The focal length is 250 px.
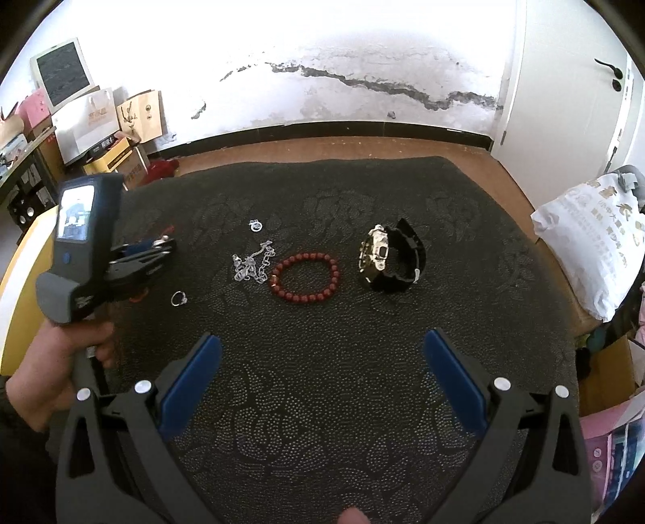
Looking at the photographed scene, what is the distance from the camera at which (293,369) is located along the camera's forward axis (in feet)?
0.633

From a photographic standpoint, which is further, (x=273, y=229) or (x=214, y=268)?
(x=273, y=229)

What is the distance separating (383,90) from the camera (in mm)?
1156

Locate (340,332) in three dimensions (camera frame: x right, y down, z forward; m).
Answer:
(0.014, 0.060, 0.212)

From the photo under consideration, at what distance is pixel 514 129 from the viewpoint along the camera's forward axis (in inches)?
39.12

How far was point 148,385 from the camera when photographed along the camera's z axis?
0.199 feet

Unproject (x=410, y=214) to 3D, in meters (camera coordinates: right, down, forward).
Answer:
(0.110, -0.064, 0.300)

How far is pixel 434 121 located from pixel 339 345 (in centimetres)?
160.7

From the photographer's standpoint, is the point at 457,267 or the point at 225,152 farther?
the point at 225,152

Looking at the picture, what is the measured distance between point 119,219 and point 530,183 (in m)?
1.709

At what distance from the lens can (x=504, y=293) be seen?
0.220 meters

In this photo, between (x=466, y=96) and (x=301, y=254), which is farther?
(x=466, y=96)

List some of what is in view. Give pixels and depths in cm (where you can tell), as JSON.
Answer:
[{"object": "white wall", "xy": [323, 48]}, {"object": "dark mat", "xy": [323, 363], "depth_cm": 19.6}]

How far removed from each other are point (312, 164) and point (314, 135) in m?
1.196

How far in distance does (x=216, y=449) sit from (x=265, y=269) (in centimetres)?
18.6

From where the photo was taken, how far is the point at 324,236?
28.2 cm

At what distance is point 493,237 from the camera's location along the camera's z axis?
0.271 meters

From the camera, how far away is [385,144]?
132.7 cm
